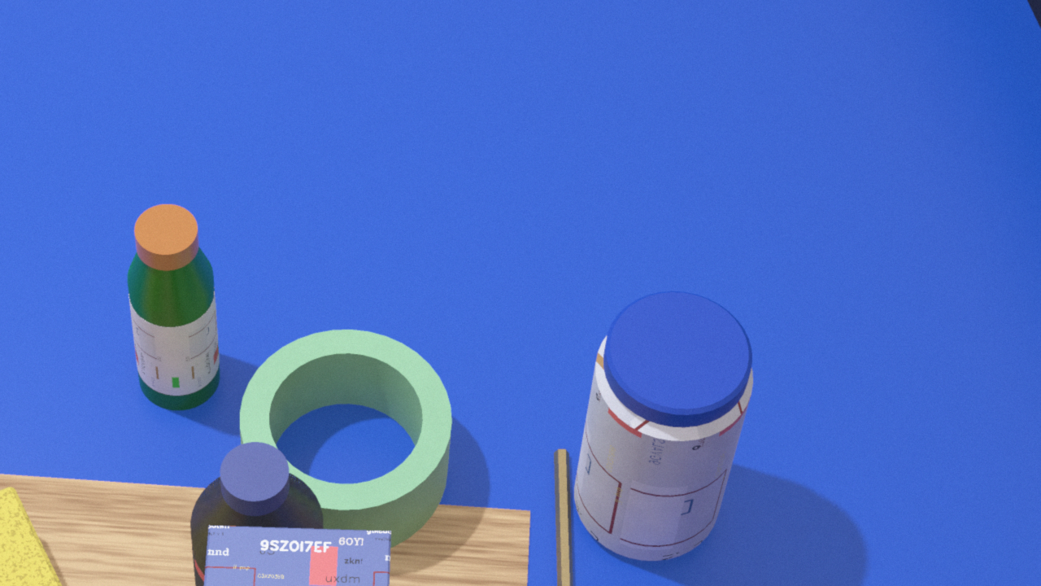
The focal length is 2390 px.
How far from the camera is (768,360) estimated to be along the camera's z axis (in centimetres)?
127.8

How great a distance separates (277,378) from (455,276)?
144mm

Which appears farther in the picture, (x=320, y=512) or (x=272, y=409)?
(x=272, y=409)

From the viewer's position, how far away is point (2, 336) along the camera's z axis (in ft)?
4.113

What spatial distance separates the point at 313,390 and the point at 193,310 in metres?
0.088

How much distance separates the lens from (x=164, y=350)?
1.189 metres

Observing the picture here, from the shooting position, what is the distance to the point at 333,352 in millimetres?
1203

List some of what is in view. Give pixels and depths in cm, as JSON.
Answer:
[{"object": "jar", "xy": [663, 425], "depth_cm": 109.8}]

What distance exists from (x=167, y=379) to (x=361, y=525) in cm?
13.1

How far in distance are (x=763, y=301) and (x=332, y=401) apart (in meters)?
0.243

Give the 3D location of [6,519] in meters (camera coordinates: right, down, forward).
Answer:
(-0.246, 0.109, 1.145)

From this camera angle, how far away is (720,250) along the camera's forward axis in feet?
4.322

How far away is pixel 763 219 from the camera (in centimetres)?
133.1

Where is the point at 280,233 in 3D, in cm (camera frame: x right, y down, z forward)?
(-13.1, -3.2, 130.3)

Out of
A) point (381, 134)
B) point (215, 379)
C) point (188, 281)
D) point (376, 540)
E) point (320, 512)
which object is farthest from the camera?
point (381, 134)

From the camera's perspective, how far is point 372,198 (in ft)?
4.334

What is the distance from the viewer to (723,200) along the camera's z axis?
1337 millimetres

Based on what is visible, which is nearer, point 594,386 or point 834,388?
point 594,386
